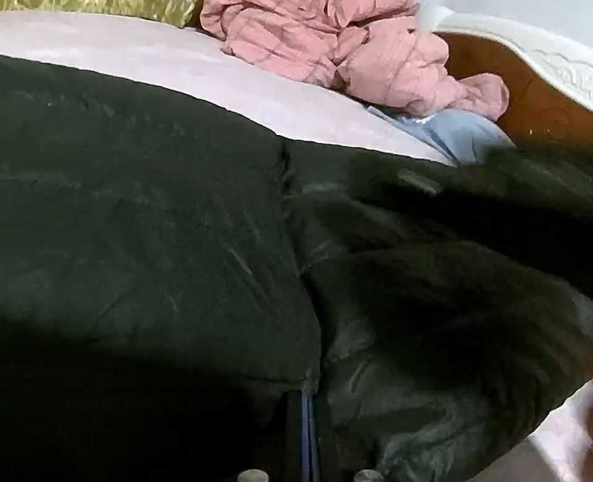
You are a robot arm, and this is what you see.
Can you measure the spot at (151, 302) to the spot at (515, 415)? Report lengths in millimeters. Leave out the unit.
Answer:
140
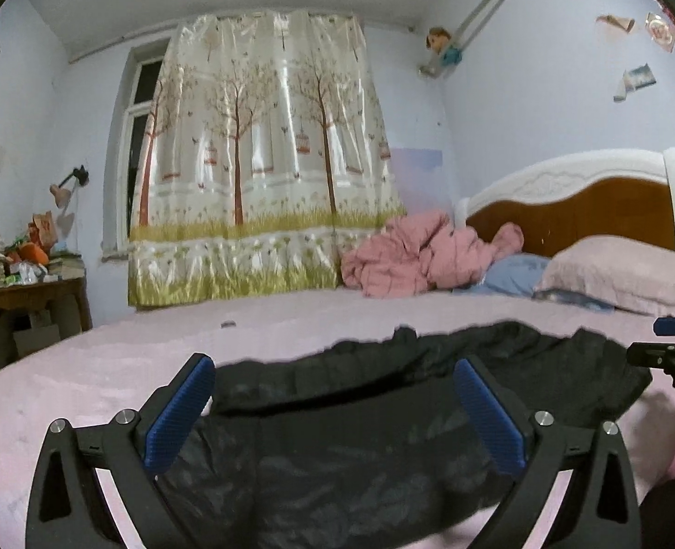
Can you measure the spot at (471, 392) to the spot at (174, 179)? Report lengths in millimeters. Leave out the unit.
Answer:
1550
